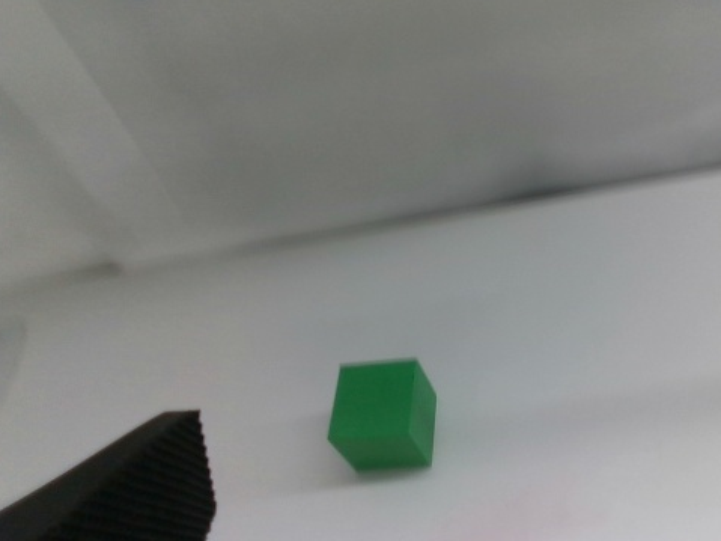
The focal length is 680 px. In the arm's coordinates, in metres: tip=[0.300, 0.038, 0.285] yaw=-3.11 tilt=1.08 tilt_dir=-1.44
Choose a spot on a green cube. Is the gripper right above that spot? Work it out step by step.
Green cube: at (383, 416)
Going straight down, the gripper lands: below the picture
Offset right in the picture ≈ -0.101 m
Offset up in the picture ≈ 0.143 m
Picture right, in the arm's axes = (cos(yaw), sin(yaw)) = (cos(-3.11), sin(-3.11)) = (-1.000, -0.032)
Picture up, in the arm's axes = (-sin(yaw), cos(yaw)) = (0.032, -1.000)
Move = offset right × picture right + offset up × picture up = -0.101 × (-1.000, -0.032) + 0.143 × (0.032, -1.000) = (0.106, -0.140) m
Target = tip + move = (0.300, 0.038) + (0.106, -0.140) = (0.406, -0.102) m
Distance to move = √(0.106² + (-0.140)²) = 0.176 m
Lined up (within 0.02 m)? 0.176 ≥ 0.02, so no
